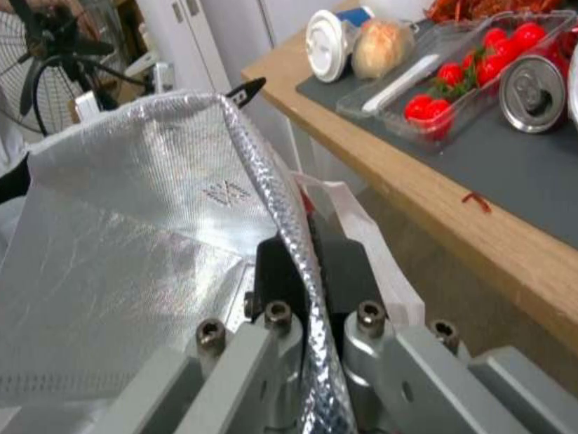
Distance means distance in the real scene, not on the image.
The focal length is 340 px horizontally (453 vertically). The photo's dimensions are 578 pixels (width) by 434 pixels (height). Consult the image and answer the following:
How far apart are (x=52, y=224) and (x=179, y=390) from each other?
152 mm

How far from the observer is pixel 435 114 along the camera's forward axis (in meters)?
0.344

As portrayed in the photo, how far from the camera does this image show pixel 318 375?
3.62 inches

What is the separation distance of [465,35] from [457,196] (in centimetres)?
26.4

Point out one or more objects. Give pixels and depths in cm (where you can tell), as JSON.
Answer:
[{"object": "white handle", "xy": [359, 225]}, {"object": "foil-lined wall", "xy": [302, 260], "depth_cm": 10.6}]

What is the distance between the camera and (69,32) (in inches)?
42.84

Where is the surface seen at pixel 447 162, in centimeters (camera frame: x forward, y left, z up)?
(32.5, -14.9, 3.8)

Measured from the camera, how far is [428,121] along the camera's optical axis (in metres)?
0.335

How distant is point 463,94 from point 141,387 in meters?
0.385

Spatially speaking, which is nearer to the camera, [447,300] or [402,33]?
[402,33]

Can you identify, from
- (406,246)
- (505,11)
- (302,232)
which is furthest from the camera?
(406,246)

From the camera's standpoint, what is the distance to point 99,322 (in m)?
0.193

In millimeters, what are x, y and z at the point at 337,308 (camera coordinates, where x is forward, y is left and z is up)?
(99, -14, -20)

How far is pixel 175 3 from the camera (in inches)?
39.84

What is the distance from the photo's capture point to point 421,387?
7.6cm

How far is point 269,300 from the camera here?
0.104m

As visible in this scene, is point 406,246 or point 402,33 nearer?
point 402,33

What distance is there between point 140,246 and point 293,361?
5.25 inches
